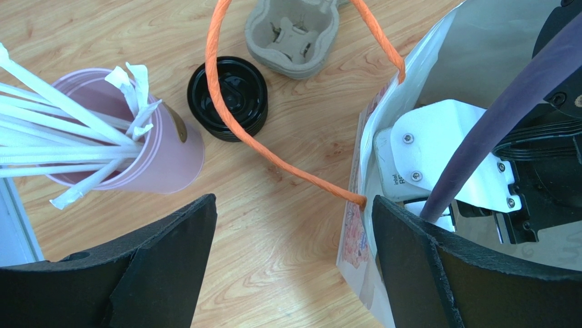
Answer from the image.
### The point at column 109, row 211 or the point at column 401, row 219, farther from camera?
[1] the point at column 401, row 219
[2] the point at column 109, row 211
2

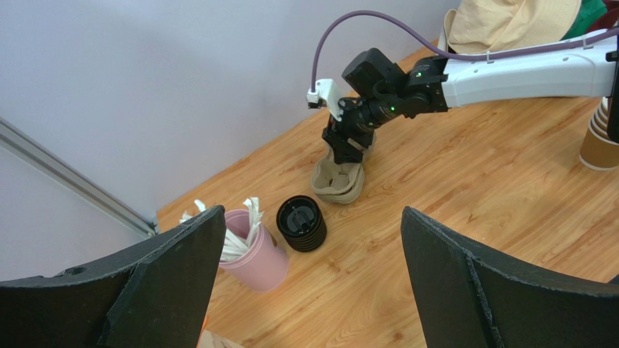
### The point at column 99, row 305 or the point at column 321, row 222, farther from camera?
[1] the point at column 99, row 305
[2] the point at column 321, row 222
2

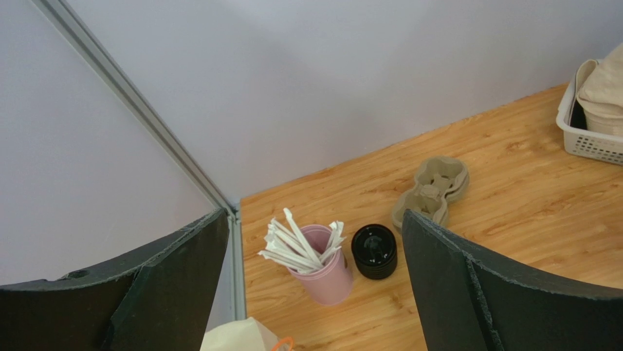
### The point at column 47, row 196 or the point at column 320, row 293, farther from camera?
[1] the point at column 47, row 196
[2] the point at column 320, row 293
2

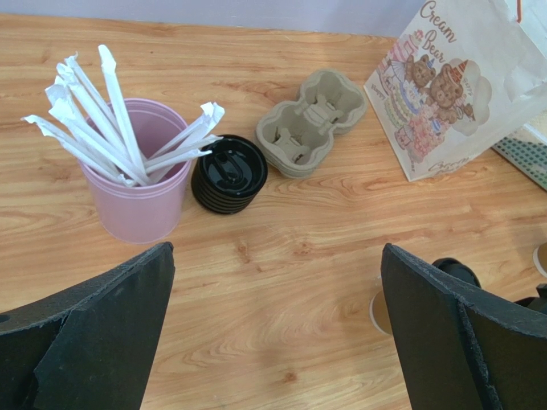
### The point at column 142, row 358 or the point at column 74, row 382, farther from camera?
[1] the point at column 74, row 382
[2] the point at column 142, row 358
2

